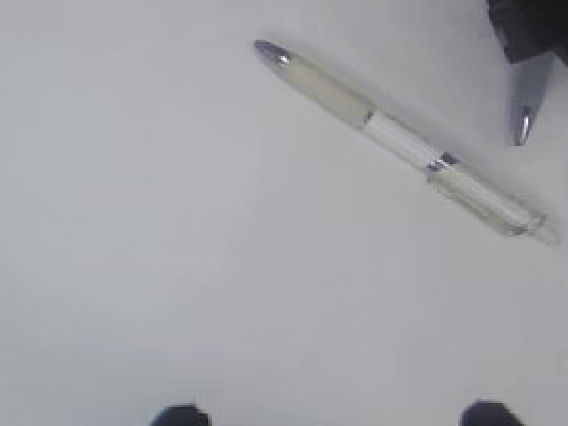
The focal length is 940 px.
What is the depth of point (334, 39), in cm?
38.9
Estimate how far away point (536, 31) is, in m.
0.352
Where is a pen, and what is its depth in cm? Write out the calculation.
Location: (453, 178)
Edges: (254, 47), (552, 243)
Span in pixels = √((552 − 254)² + (243 − 47)²) = 357 px
Physical span ≈ 14.6 cm
Distance = focal length × physical span / span in pixels = 940 × 14.6 / 357 = 38.4 cm
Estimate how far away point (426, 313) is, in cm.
38.4
